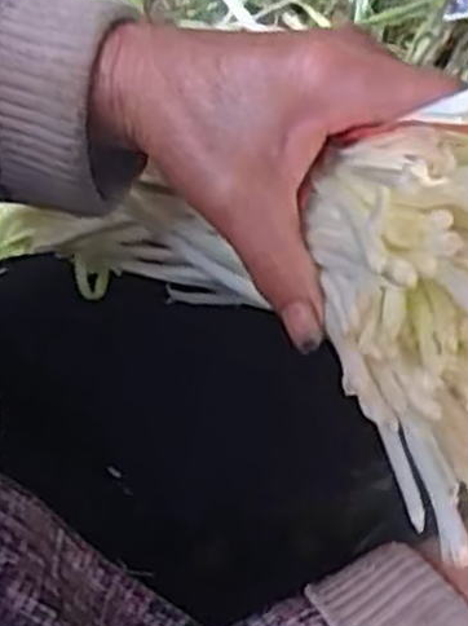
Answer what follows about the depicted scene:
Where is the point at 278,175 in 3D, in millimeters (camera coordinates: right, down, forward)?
(14, -42, 302)

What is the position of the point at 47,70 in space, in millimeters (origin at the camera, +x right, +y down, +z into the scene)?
(-61, -79, 327)

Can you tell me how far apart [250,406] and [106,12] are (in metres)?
0.53

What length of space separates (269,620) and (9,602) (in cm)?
11.8

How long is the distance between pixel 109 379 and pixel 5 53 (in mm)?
531

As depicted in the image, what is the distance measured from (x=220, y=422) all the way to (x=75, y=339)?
0.472ft

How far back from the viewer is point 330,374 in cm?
78.5

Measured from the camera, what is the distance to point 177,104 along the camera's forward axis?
31.5 cm

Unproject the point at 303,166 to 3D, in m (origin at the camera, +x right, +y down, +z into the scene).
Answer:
(0.022, -0.045, 0.304)

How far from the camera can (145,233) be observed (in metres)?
0.42

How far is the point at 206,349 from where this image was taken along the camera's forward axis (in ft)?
2.67

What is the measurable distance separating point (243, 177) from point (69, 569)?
0.646 feet

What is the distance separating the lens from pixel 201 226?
0.39m

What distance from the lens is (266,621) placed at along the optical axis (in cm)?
30.5

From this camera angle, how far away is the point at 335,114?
29.8cm

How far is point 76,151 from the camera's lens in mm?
339

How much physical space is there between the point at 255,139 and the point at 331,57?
3.4 centimetres

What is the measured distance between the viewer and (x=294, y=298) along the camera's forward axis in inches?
11.83
